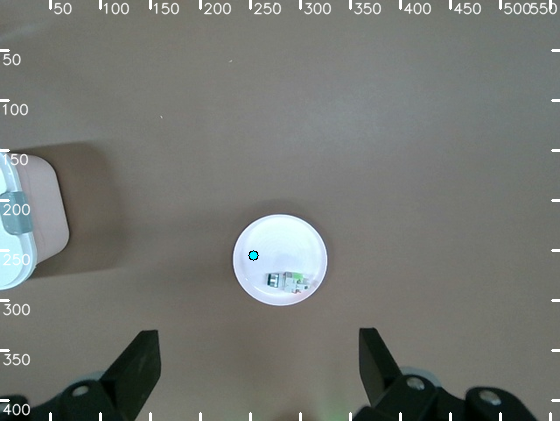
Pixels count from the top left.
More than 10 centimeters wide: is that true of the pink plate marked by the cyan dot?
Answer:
Yes.
